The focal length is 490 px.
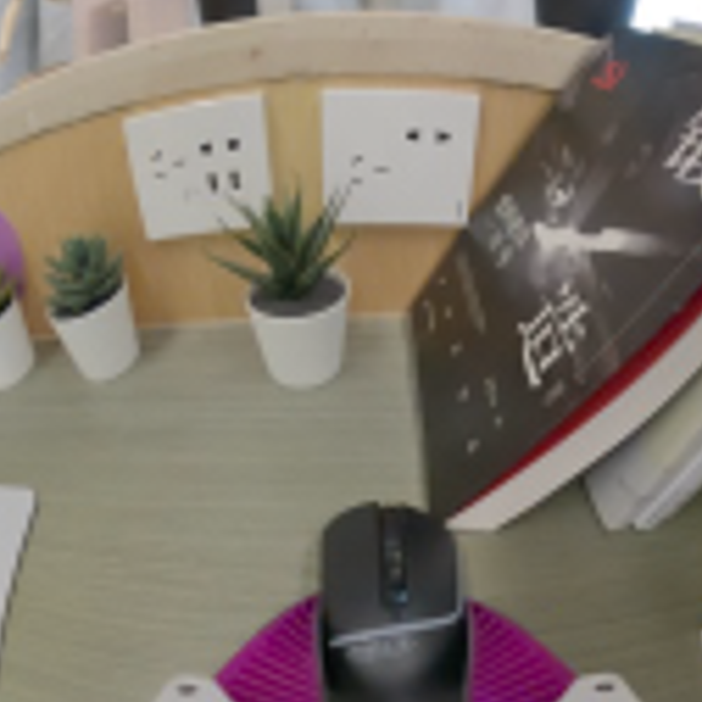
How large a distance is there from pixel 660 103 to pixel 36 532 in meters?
0.36

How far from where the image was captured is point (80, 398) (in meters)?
0.29

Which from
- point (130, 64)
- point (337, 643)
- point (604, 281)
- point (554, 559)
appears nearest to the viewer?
point (337, 643)

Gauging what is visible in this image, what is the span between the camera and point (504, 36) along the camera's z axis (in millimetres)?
217

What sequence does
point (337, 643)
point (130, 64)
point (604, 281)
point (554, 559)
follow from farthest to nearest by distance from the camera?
point (130, 64) > point (554, 559) > point (604, 281) > point (337, 643)

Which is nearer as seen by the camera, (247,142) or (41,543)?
(41,543)

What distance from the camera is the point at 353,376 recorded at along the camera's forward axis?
0.30 meters

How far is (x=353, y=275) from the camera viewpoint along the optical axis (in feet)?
1.06

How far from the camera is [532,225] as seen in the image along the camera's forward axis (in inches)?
8.59

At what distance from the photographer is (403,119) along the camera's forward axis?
25.0 centimetres

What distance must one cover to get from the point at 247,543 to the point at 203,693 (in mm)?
128

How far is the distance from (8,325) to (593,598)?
398mm

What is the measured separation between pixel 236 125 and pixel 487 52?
14.4cm

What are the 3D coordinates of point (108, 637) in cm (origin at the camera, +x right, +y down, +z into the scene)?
(-11.3, 12.3, 17.1)

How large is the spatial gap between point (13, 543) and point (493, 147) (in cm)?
35.1

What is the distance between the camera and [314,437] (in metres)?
0.26

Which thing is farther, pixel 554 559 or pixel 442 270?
pixel 442 270

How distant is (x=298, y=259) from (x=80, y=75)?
190mm

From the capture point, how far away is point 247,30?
0.22 m

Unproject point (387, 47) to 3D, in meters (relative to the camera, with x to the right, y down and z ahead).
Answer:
(0.016, -0.167, 0.226)

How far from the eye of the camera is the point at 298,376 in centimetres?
28.2

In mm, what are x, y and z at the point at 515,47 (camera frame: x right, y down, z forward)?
(86, -173, 221)

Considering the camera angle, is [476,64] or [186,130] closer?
[476,64]
